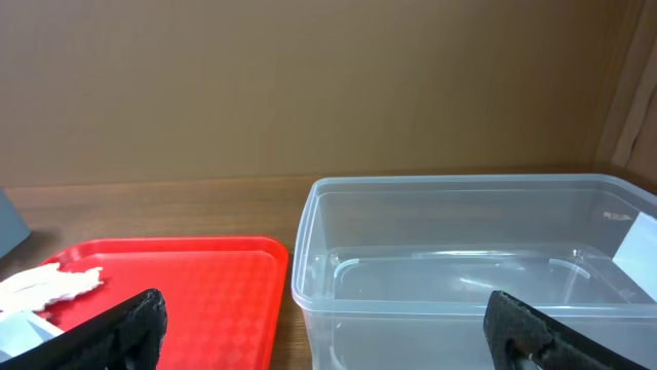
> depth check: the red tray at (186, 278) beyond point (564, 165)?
nope
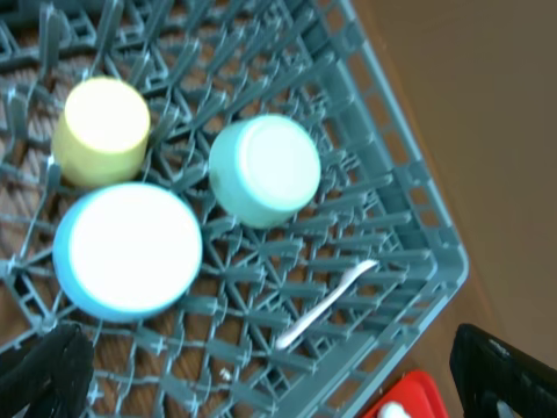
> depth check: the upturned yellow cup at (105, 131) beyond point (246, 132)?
nope
